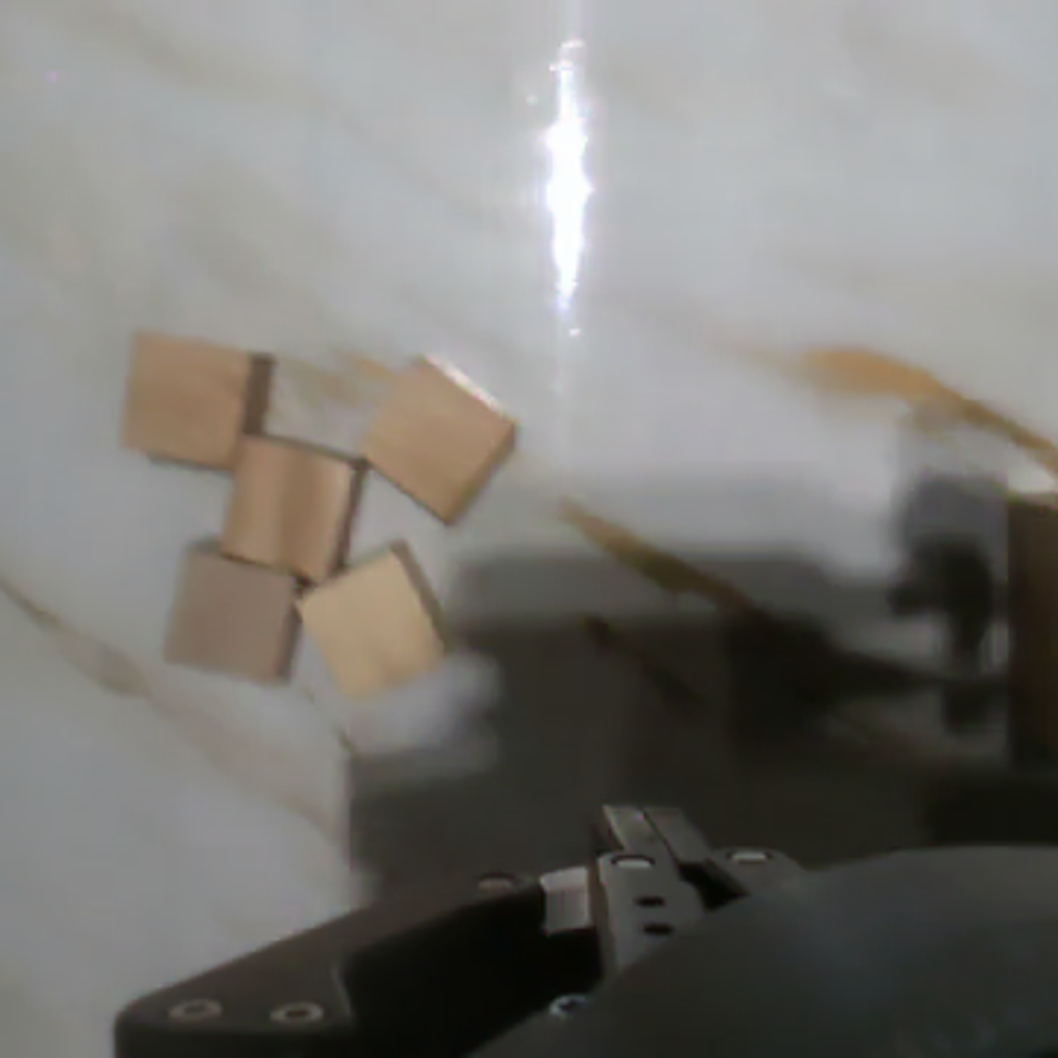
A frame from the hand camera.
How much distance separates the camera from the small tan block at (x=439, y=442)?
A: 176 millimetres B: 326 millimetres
B
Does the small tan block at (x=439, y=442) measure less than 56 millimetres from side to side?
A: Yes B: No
A
